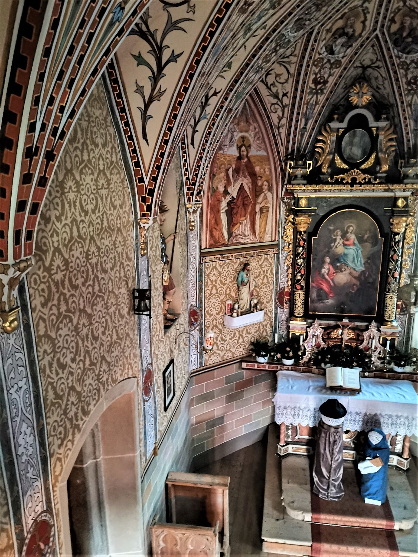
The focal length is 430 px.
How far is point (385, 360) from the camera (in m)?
5.77
